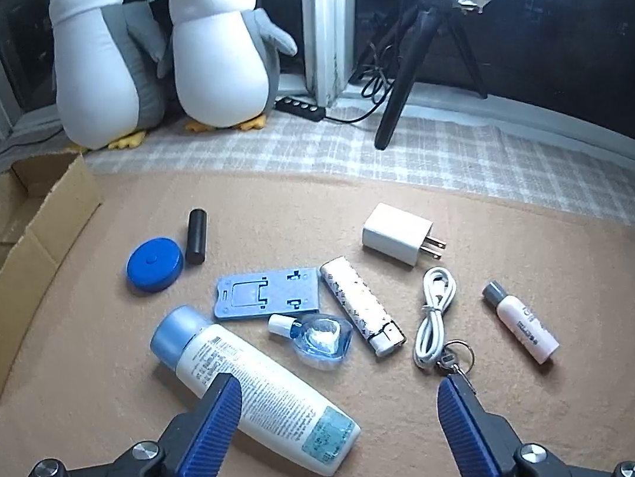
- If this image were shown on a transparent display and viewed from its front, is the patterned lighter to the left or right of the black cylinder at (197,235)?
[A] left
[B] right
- B
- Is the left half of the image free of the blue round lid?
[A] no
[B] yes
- A
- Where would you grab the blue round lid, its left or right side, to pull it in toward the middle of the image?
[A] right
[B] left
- A
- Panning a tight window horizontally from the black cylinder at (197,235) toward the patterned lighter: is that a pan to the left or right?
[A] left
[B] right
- B
